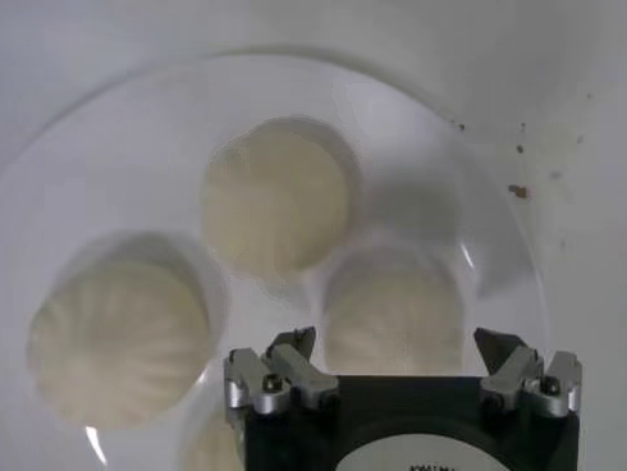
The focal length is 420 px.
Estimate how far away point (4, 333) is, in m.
0.204
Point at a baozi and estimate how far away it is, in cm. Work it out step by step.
Pixel: (392, 320)
Edges: (326, 323), (461, 323)
Apparent size = 461 - 326 = 135 px
Real size ≈ 8.3 cm
Depth = focal length · real size / apparent size = 420 · 8.3 / 135 = 25.8 cm
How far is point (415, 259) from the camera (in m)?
0.258
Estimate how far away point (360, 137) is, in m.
0.250
